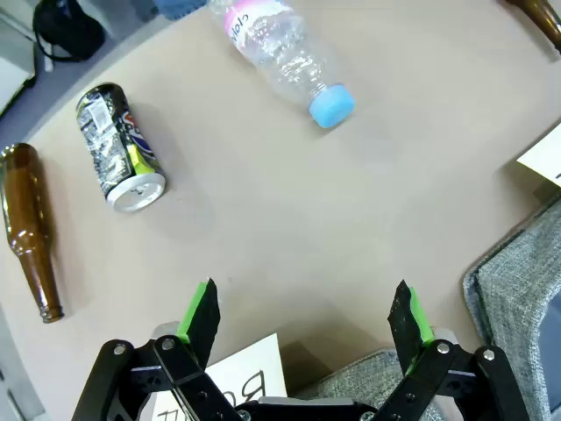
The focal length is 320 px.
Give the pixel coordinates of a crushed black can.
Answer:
(121, 147)

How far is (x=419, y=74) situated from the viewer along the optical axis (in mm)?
242

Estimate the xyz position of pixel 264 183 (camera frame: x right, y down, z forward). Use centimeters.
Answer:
(-1.3, -2.5, 25.3)

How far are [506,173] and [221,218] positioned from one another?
0.246m

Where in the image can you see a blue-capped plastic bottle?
[280,53]

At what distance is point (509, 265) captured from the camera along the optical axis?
17.8cm

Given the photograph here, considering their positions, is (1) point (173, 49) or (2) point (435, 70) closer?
(2) point (435, 70)

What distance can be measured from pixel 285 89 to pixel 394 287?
0.175 metres

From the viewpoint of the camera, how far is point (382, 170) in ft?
0.786

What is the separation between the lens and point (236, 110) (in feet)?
0.864

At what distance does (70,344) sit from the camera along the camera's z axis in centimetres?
26.9

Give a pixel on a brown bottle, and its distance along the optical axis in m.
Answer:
(31, 230), 0.249 m

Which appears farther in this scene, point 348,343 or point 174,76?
point 174,76

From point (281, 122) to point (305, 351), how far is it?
186mm

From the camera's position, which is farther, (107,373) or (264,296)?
(264,296)

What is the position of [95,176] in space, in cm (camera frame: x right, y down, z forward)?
(-18.7, -3.9, 28.1)

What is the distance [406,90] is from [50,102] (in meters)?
2.098

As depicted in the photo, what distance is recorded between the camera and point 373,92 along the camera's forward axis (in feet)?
0.809

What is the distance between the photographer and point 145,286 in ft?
0.855

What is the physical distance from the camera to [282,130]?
25.5 centimetres
